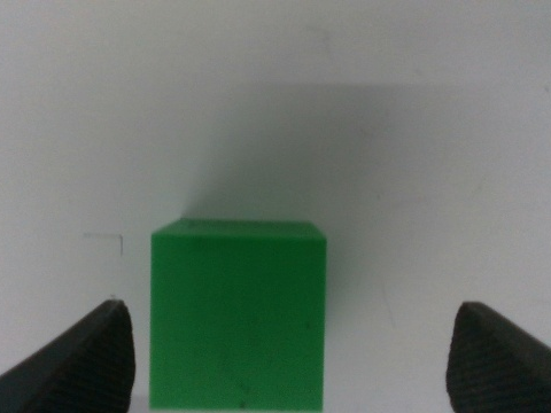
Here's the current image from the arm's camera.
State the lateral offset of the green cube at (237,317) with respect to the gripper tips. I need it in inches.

0.5 in left.

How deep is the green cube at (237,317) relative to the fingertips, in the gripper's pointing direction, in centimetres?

Roughly 2.6 cm.

